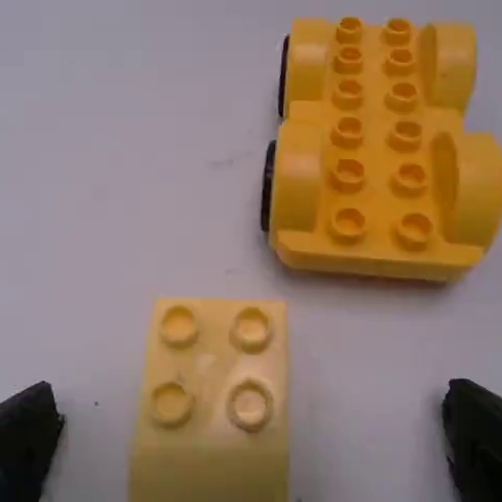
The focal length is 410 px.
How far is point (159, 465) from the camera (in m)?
0.07
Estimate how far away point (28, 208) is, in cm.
13.7
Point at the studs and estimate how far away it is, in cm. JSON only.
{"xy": [251, 405], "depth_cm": 7.8}
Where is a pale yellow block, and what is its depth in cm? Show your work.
Pixel: (211, 464)
Edges: (140, 399), (288, 399)
Apparent size = 288 - 140 = 148 px
Physical size ≈ 2.8 cm
Depth = focal length * physical size / apparent size = 410 * 2.8 / 148 = 7.8 cm
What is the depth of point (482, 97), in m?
0.15
